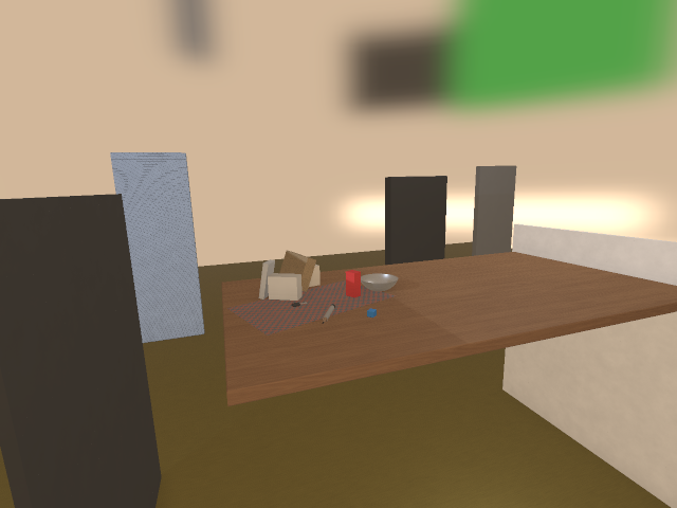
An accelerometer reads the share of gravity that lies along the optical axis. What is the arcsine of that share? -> 11°
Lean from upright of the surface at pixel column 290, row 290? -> 0°
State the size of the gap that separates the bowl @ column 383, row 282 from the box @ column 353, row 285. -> 3 cm
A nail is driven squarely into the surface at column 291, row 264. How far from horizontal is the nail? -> 22°
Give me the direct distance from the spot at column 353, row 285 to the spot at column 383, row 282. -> 17 cm
